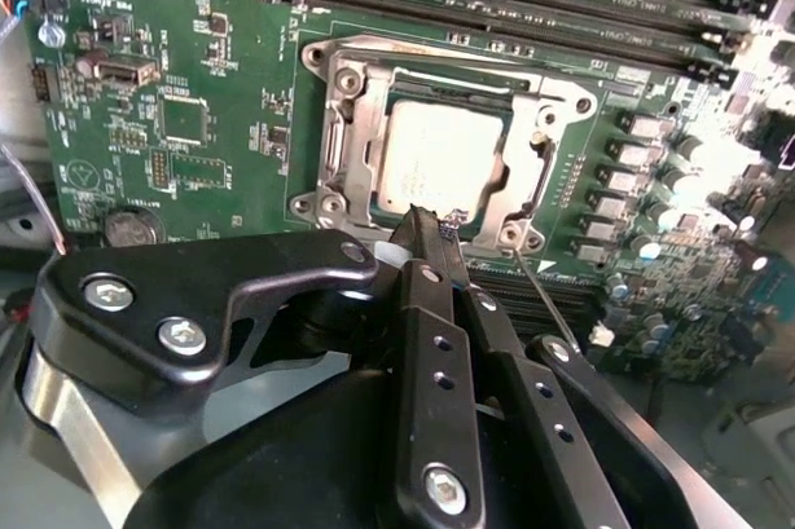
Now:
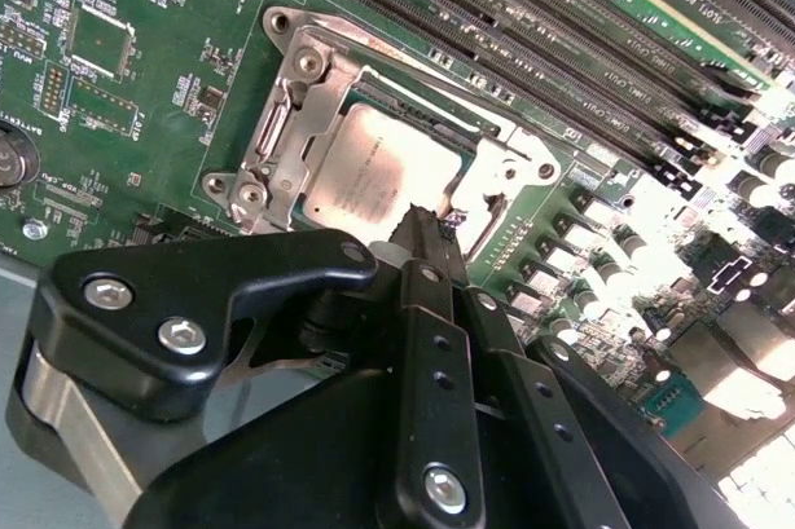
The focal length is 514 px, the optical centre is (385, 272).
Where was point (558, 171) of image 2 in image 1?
[595, 102]
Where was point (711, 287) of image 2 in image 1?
[783, 164]
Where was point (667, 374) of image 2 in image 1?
[764, 261]
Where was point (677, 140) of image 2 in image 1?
[704, 36]
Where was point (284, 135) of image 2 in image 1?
[345, 147]
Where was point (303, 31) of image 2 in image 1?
[337, 57]
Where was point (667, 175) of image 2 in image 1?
[702, 72]
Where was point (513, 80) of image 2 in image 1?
[528, 36]
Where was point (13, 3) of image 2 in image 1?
[116, 112]
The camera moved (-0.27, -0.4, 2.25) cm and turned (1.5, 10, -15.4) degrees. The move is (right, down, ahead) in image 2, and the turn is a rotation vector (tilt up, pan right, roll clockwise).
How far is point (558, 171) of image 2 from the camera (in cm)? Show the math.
In image 1: (595, 102)
Lens distortion: small
With the camera's turn undone = (595, 102) rotated by (-1.5, -10, 15.4) degrees = (529, 172)
Parallax in x = 529 - 558 = -29 px
Pixels from centre = 529 - 385 = 144 px
Depth = (focal length * move right - pixels from centre * move ahead) / parallax = (514 * (-0.27) - 144 * 2.25) / (-29) = (-138.78 - 324) / (-29) = -462.78 / (-29) = 16.0 cm
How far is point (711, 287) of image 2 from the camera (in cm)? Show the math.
In image 1: (783, 164)
Lens distortion: small
With the camera's turn undone = (783, 164) rotated by (-1.5, -10, 15.4) degrees = (666, 275)
Parallax in x = 666 - 711 = -45 px
Pixels from centre = 666 - 385 = 281 px
Depth = (focal length * move right - pixels from centre * move ahead) / parallax = (514 * (-0.27) - 281 * 2.25) / (-45) = (-138.78 - 632.25) / (-45) = -771.03 / (-45) = 17.1 cm
